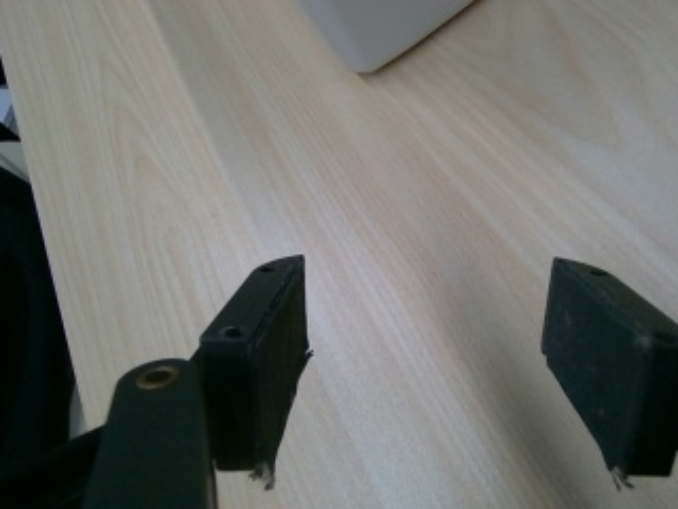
Input: Report the depth value at point (289, 109). No need to be exact. Answer in a sentence.
Output: The camera is 8 inches from point (289, 109).
Input: Report the depth value at point (560, 132). No need to be exact. Answer in a sentence.
Output: The camera is 6 inches from point (560, 132).
Input: Report the depth value at point (380, 283). No need to be exact. Answer in a sentence.
Output: The camera is 7 inches from point (380, 283).
Input: Report the depth value at point (119, 177). No need to be exact. Answer in a sentence.
Output: The camera is 10 inches from point (119, 177).
Input: Report the depth value at point (361, 300). No need to be exact. Answer in a sentence.
Output: The camera is 7 inches from point (361, 300).
Input: Report the depth value at point (117, 113). No need to be exact. Answer in a sentence.
Output: The camera is 10 inches from point (117, 113).
